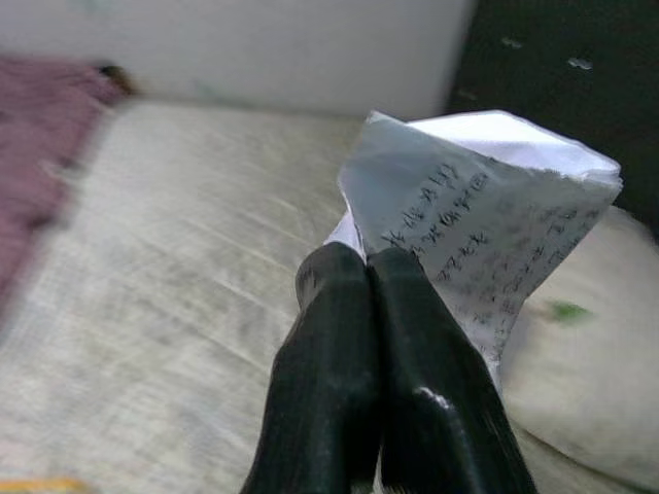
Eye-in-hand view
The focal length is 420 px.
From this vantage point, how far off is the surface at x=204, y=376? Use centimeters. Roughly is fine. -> I'd estimate 52 cm.
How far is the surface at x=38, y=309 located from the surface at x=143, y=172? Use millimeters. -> 414 mm
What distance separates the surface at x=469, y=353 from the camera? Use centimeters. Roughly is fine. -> The surface at x=469, y=353 sits about 7 cm away.
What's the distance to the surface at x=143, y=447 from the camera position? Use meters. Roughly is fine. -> It's roughly 0.44 m from the lens.
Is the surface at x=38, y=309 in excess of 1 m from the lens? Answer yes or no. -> No
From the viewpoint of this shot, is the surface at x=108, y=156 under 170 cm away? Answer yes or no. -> Yes
